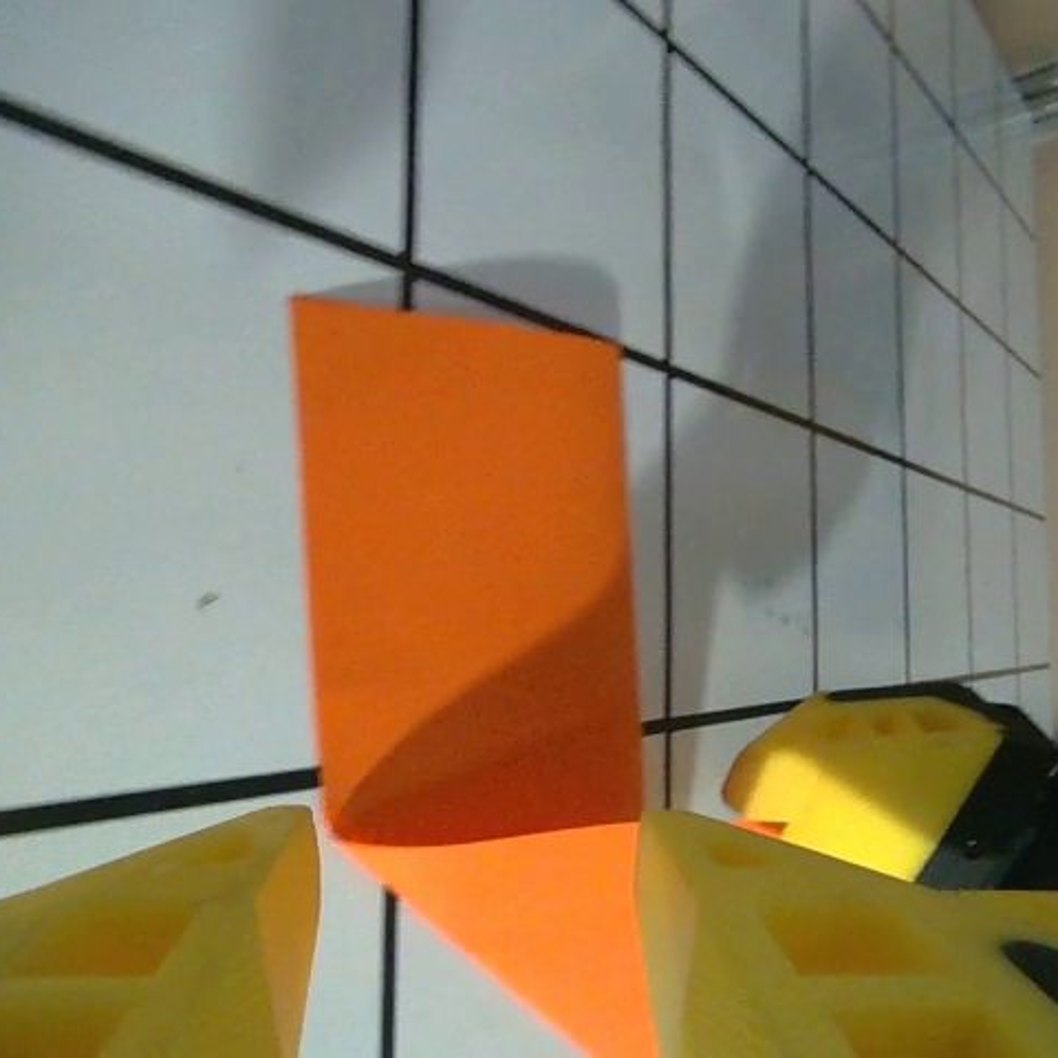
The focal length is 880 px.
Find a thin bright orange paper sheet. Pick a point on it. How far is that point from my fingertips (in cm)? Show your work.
Where the fingertips would meet: at (474, 851), depth ~ 9.4 cm
Thin bright orange paper sheet: at (461, 439), depth ~ 18.3 cm
Ahead = object depth - fingertip depth = 18.3 - 9.4 = 8.9 cm
Right of the fingertips ~ -0.1 cm
Down from the fingertips ~ -5.4 cm
Straight-line distance = sqrt(ahead**2 + right**2 + down**2) = sqrt(8.9**2 + (-0.1)**2 + (-5.4)**2) = 10.4 cm
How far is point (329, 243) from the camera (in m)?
0.164
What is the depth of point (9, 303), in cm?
12.2
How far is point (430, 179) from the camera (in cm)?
18.4
